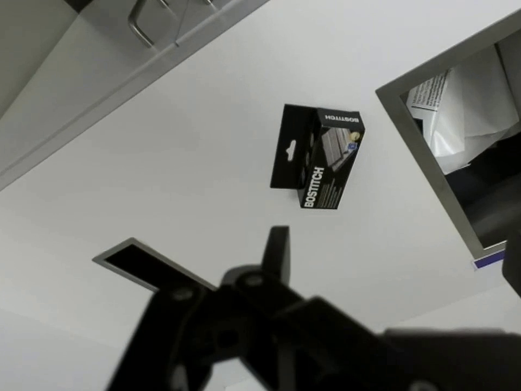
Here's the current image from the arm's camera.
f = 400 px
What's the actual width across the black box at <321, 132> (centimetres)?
That'd be about 7.9 cm.
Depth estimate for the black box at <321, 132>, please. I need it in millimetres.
Roughly 353 mm from the viewpoint.
